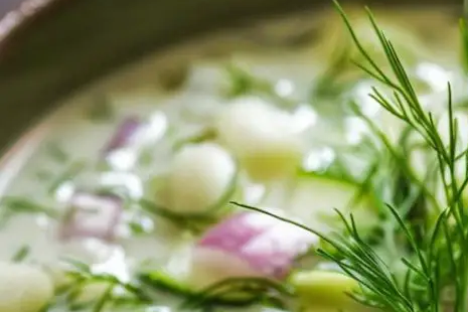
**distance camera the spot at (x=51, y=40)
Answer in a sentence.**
The depth is 0.466m.

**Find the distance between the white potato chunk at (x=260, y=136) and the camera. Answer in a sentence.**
It's about 0.456m away.

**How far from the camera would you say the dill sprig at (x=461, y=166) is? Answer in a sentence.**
The camera is 0.428m from the dill sprig at (x=461, y=166).

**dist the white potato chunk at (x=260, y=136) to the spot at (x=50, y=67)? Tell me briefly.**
Close to 0.045m.

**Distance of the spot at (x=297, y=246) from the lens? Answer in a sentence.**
The spot at (x=297, y=246) sits about 0.424m away.

